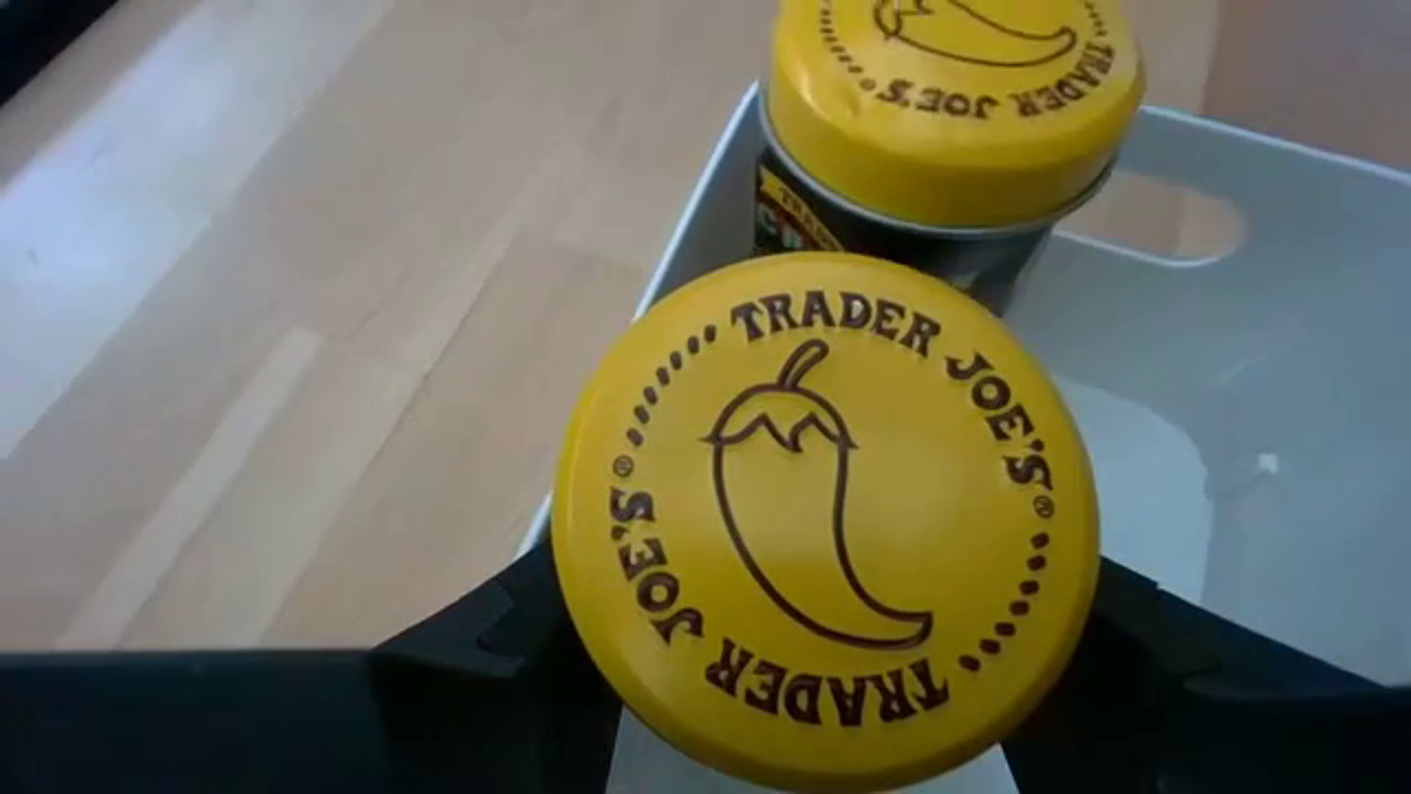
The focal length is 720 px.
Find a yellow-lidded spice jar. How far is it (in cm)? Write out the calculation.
Pixel: (827, 519)
Endpoints: (552, 523), (1096, 523)
Size in pixels = 1096 − 552 = 544 px
Physical size ≈ 4.7 cm
Distance = focal length × physical size ÷ size in pixels = 720 × 4.7 ÷ 544 = 6.2 cm
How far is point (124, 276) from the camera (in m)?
0.21
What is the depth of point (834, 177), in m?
0.09
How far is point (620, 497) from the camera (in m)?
0.06
